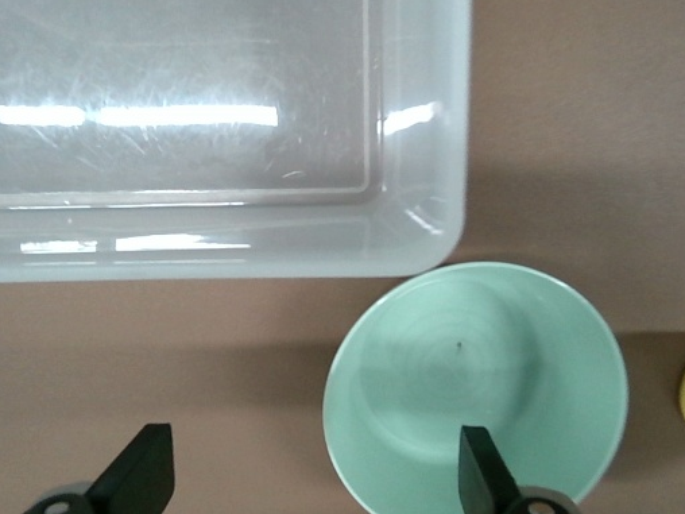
(1) Looking at this photo, what's the depth of pixel <228, 224>?
A. 147 millimeters
B. 230 millimeters
Solution: B. 230 millimeters
(2) What depth does the camera see pixel <51, 73> at?
A. 434 millimeters
B. 220 millimeters
Solution: B. 220 millimeters
(3) Determine whether the bowl at <478, 378> is positioned at a distance of less than 200 millimeters from the camera.
A. Yes
B. No
Solution: B. No
(4) Pixel <10, 414> is how far from the camera?
A. 243 millimeters
B. 463 millimeters
Solution: A. 243 millimeters
(5) depth from camera for pixel <293, 297>
A. 345 millimeters
B. 238 millimeters
Solution: B. 238 millimeters
(6) What's the z-distance of pixel <221, 87> from the camera?
A. 223 millimeters
B. 130 millimeters
Solution: A. 223 millimeters
(7) Depth reading at pixel <332, 138>?
A. 75 millimeters
B. 131 millimeters
C. 228 millimeters
D. 398 millimeters
Solution: C. 228 millimeters
